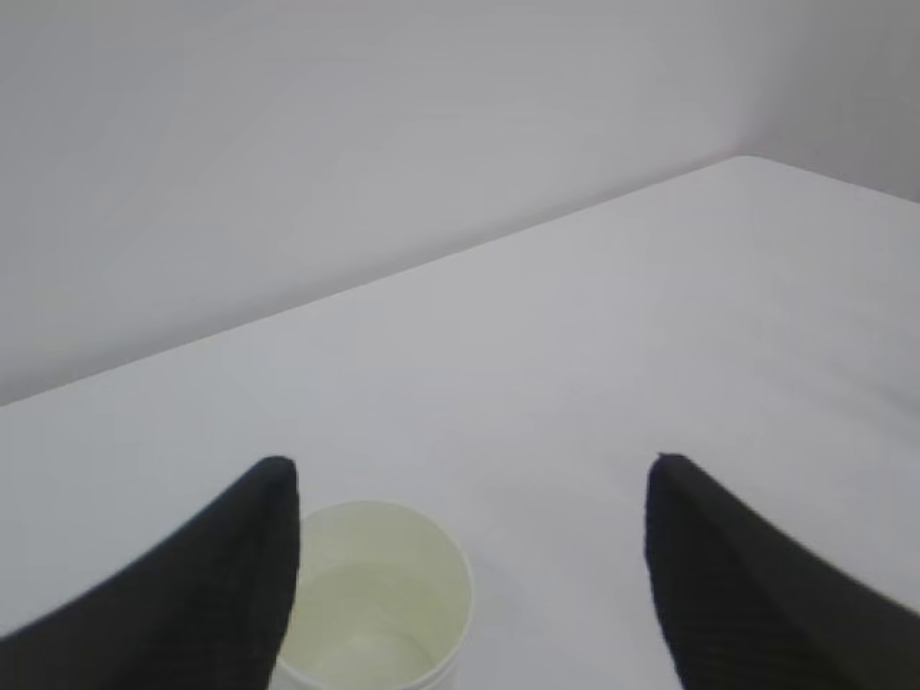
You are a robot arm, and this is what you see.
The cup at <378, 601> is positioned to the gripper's left.
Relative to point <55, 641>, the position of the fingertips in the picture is higher.
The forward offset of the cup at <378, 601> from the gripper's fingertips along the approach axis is 123 millimeters.
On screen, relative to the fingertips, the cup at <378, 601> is lower.
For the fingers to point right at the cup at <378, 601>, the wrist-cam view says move down.
